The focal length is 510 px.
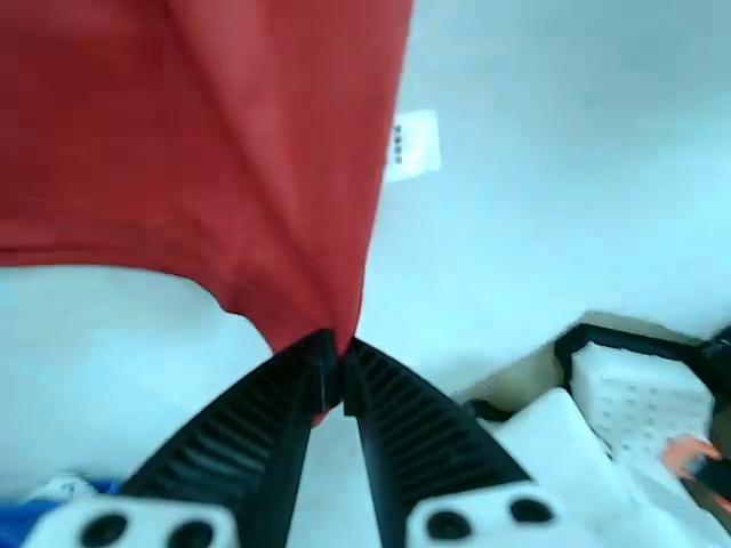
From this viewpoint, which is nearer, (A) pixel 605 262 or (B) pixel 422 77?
(B) pixel 422 77

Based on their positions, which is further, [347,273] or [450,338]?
[450,338]

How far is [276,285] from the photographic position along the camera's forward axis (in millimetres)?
151

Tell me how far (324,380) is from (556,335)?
115mm

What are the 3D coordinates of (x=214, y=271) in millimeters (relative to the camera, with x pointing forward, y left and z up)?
(159, 46, 1)

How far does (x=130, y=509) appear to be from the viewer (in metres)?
0.074

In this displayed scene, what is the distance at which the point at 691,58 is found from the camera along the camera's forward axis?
0.154m

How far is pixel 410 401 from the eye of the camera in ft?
0.346

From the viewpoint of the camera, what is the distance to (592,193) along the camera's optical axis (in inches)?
6.76

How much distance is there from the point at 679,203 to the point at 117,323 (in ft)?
0.640

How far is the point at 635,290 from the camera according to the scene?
194 mm

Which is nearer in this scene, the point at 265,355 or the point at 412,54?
the point at 412,54

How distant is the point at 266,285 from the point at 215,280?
0.019 metres

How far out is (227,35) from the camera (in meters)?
0.128

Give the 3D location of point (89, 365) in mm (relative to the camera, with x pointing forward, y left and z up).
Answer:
(182, 97, -32)

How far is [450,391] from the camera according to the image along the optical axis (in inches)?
8.20

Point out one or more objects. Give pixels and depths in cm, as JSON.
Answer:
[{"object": "small white tag", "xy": [410, 144], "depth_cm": 15.6}, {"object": "red shirt", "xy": [207, 137], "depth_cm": 14.3}]

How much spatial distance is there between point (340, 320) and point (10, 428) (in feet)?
0.470
